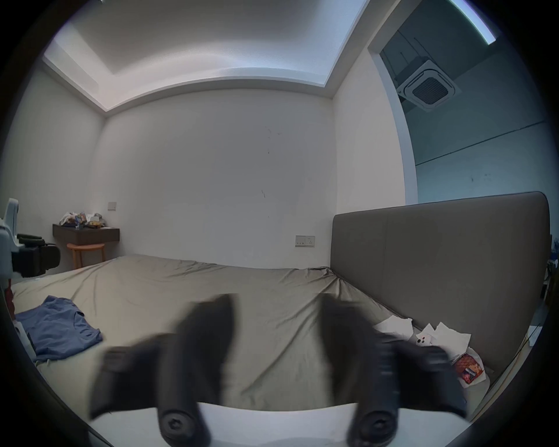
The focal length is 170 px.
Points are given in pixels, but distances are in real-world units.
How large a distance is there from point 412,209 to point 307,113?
57.13 inches

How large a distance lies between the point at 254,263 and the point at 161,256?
3.056 ft

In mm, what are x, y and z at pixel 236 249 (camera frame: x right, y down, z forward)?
(-377, 225, 1397)

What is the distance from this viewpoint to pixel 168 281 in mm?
830

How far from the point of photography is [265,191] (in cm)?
142.5

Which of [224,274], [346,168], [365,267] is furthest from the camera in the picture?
[346,168]

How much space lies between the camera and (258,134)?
1420mm

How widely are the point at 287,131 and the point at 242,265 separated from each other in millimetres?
1325

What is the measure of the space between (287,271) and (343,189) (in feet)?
2.81

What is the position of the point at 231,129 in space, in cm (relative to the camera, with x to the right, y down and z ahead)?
(-46.5, -91.2, 139.5)

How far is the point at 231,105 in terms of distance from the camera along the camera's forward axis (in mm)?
1395

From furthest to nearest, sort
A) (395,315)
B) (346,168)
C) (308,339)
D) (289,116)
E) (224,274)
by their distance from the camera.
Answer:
(289,116) → (346,168) → (224,274) → (395,315) → (308,339)

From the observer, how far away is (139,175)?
50.98 inches

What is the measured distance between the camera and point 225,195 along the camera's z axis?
1392 mm

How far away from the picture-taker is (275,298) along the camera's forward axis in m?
0.82

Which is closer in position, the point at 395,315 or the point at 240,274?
the point at 395,315

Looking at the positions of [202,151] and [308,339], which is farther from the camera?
[202,151]

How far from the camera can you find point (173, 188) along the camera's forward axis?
1.34 m

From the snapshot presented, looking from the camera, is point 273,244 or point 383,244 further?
point 273,244

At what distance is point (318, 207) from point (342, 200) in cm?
22.5

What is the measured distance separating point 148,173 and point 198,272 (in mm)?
1174

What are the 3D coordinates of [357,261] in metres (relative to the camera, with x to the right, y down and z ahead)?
(0.499, 0.241, 0.969)

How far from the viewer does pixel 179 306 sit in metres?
0.60
